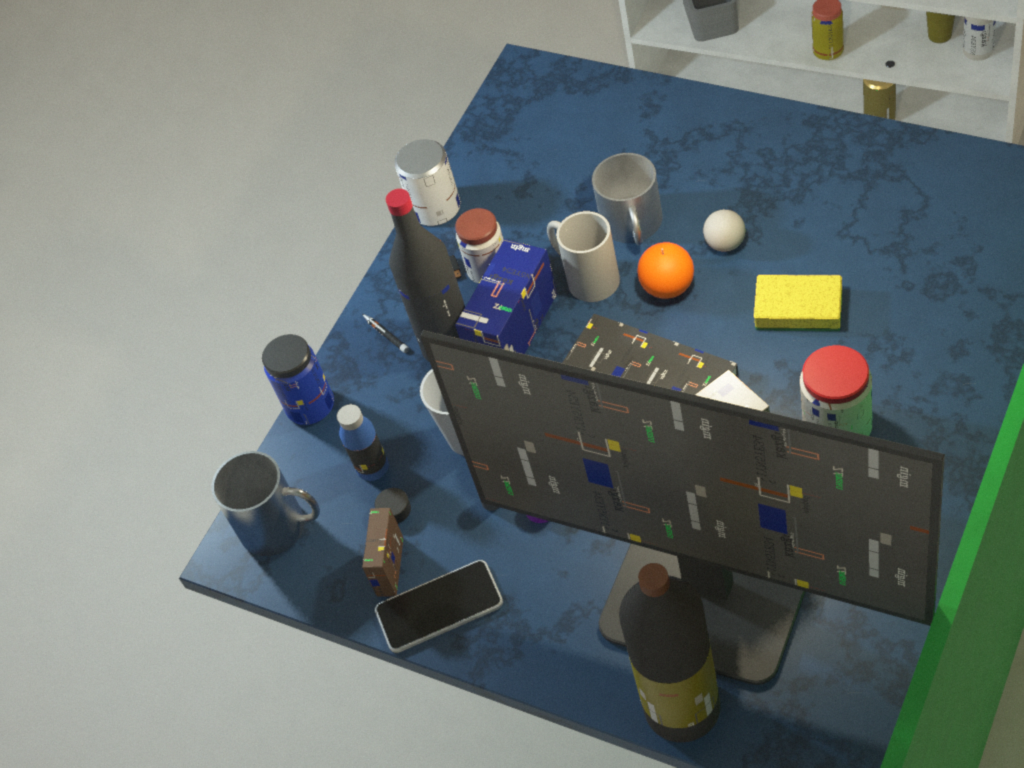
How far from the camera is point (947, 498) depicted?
2.003m

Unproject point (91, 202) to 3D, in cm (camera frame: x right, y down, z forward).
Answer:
(-95.5, -41.2, 378.2)

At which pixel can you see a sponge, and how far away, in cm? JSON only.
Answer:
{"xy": [798, 303], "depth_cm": 217.2}

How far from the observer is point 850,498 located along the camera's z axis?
1647mm

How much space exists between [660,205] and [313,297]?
4.396 ft

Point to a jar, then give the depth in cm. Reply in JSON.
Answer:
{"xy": [478, 240], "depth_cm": 224.3}

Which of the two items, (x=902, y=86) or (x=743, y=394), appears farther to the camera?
(x=902, y=86)

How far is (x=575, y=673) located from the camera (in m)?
1.956

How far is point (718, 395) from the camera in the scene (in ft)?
6.312

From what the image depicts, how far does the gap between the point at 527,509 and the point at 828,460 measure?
458 millimetres

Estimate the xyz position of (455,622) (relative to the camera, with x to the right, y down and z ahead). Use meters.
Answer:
(-0.068, 0.289, 2.014)

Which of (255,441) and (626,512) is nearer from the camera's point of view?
(626,512)

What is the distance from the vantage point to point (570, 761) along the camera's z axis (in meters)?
2.801

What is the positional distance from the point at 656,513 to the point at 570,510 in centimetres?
12.0

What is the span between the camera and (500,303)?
2174mm

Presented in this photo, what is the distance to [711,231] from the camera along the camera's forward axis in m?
2.247

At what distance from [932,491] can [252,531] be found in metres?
0.881

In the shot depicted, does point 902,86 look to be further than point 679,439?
Yes

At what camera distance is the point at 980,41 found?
3224 millimetres
